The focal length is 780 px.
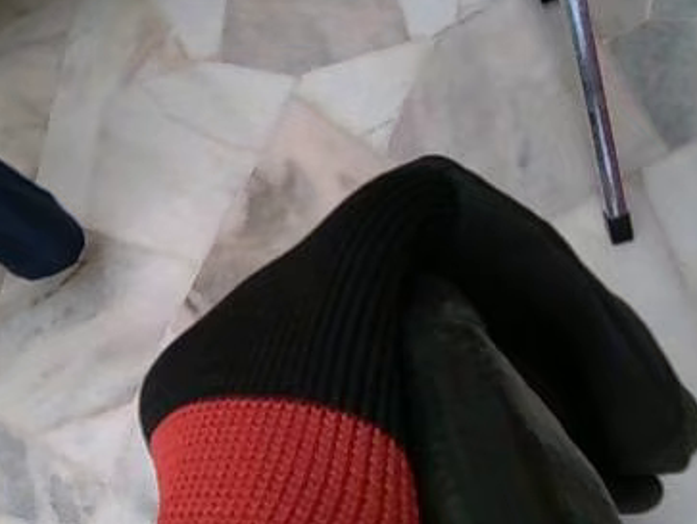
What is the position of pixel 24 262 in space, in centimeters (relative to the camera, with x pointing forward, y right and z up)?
(95.9, -41.6, 0.1)

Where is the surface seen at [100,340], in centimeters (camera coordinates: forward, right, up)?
(104.5, -34.3, -10.9)

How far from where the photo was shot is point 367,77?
1.072 m

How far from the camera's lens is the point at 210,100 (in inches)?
45.29

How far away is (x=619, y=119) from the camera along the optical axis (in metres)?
0.936

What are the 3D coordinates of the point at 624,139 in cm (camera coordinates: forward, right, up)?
(92.5, 30.7, 13.6)

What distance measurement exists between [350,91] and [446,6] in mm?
166

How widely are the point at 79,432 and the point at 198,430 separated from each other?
40.09 inches

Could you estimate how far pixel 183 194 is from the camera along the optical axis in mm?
1097

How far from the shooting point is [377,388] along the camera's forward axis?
6.6cm

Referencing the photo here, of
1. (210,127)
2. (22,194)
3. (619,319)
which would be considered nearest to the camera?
(619,319)

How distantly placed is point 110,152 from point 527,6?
24.55 inches

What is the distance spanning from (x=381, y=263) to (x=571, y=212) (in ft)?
2.843

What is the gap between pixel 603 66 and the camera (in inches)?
38.09

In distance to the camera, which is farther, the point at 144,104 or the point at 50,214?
the point at 144,104

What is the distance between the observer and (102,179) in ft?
3.803

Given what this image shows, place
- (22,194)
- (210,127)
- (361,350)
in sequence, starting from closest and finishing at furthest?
(361,350) → (22,194) → (210,127)

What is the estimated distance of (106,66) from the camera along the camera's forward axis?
1.255 meters

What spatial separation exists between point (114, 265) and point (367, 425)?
3.536 feet

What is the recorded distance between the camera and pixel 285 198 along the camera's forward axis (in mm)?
1038

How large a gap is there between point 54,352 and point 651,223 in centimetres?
77.9

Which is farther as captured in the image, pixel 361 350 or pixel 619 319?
pixel 619 319

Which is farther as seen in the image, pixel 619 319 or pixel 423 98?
pixel 423 98
